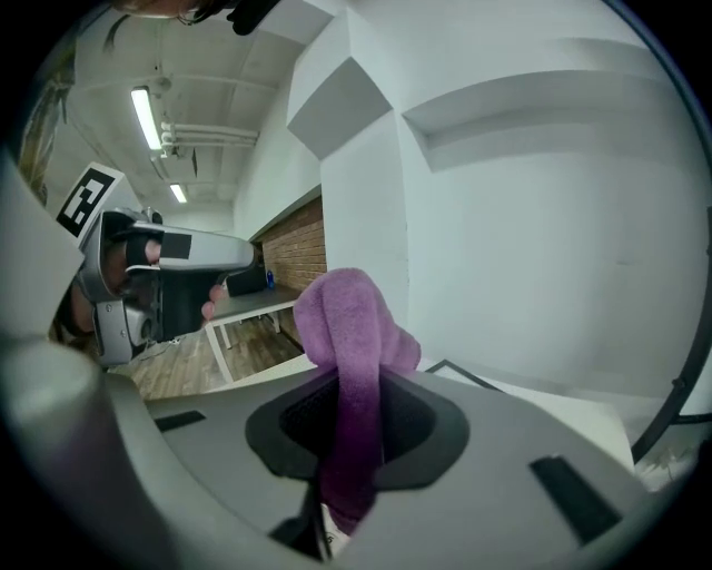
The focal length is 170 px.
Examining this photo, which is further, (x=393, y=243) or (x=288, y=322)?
(x=288, y=322)

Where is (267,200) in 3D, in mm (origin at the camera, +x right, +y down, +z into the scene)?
(-906, -804, 1437)

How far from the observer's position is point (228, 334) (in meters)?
2.107

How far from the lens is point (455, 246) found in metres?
0.495

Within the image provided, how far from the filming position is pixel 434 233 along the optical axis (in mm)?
534

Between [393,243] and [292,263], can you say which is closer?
[393,243]

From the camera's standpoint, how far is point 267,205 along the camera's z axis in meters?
1.436

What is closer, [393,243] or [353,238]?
[393,243]

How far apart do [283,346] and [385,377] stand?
214.3 cm

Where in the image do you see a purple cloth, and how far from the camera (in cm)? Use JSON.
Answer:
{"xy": [354, 333], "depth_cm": 9.2}

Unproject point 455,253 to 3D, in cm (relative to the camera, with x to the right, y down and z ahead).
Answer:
(30.9, -9.6, 50.0)

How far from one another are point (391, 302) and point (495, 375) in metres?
0.455

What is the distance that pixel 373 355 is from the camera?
91 mm

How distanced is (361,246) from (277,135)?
5.095ft

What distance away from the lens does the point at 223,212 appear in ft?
12.231

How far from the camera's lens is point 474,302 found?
480mm

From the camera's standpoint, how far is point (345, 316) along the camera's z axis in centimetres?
9.4

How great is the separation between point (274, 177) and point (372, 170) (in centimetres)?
125.7
